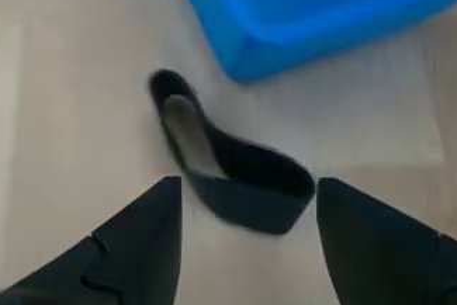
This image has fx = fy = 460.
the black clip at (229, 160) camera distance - 5 inches.
